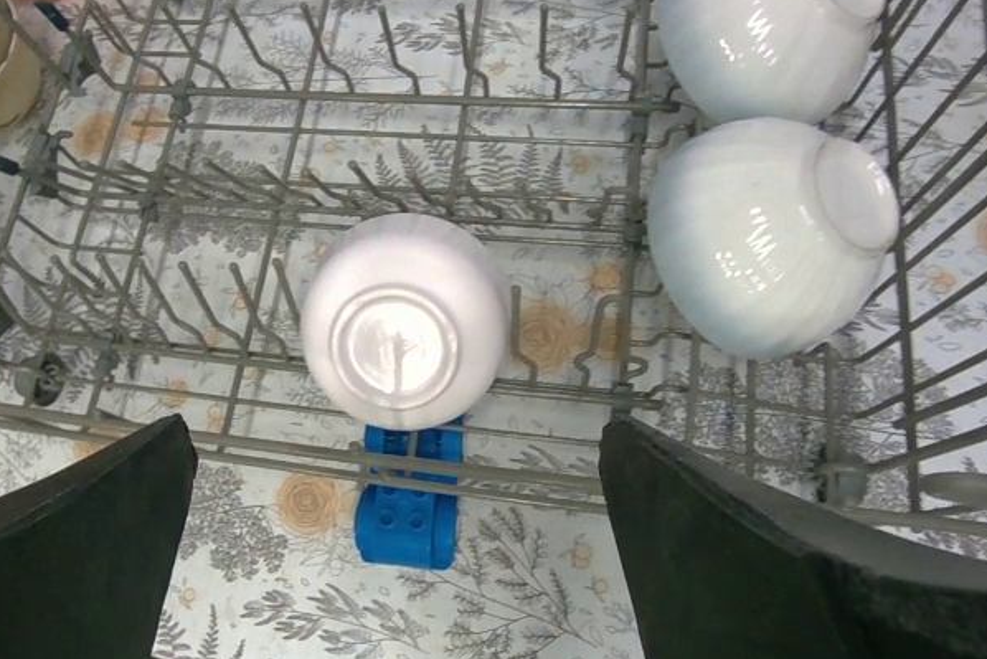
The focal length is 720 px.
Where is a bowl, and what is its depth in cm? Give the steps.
Location: (408, 309)
Edges: (316, 277), (498, 368)
Apparent span = √((498 − 316)² + (368 − 277)²) = 203 px
True span ≈ 9.6 cm
Distance = focal length × true span ÷ apparent span = 720 × 9.6 ÷ 203 = 34.0 cm
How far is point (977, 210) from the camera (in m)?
0.379
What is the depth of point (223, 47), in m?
0.546
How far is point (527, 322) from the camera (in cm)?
44.3
